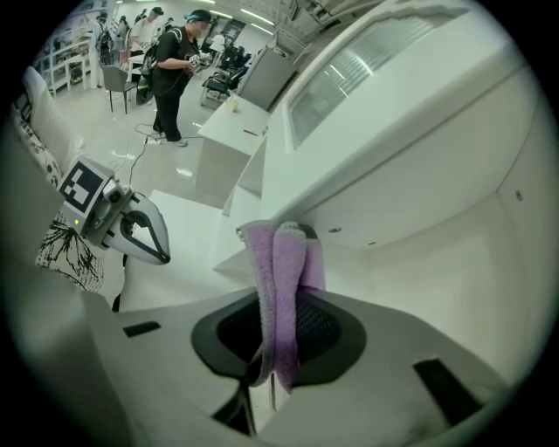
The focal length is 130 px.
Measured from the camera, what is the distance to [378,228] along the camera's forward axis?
0.154 meters

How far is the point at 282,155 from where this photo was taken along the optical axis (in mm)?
145

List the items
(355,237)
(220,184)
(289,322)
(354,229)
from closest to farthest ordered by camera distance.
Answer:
(289,322) < (354,229) < (355,237) < (220,184)

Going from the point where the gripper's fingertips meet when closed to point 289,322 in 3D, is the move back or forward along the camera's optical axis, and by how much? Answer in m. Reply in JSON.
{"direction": "back", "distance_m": 0.022}

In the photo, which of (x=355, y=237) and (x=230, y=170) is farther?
(x=230, y=170)

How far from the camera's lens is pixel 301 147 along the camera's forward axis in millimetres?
115

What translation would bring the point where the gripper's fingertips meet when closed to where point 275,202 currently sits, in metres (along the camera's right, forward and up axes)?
(0.002, 0.027, 0.072)

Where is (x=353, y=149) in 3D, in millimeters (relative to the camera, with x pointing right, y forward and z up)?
(42, 65, 42)

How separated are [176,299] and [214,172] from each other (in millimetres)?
990

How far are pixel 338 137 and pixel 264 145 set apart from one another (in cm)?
29.9

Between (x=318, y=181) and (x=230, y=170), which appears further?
(x=230, y=170)

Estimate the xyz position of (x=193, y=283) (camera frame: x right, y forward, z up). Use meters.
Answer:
(-0.352, 0.449, -0.250)

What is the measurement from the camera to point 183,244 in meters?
0.480

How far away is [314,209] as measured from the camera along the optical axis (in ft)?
0.358

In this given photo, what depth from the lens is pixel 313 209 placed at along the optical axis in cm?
10.9

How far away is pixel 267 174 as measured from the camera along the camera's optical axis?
0.548ft

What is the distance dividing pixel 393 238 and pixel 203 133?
1.209m

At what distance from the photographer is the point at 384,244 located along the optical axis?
23.4 cm

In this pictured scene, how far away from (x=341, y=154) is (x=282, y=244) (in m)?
0.073

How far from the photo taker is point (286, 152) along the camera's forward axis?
140mm

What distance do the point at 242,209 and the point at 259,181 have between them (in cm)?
11.4

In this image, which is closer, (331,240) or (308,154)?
(308,154)

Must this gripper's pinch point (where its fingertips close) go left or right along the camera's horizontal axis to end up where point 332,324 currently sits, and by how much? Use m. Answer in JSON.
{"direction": "right", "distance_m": 0.035}

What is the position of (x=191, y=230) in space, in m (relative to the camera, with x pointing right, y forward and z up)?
(-0.392, 0.519, -0.037)

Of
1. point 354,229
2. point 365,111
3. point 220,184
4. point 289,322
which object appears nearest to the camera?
point 365,111

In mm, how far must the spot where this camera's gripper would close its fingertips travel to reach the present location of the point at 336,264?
135

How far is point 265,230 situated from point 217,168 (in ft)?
3.848
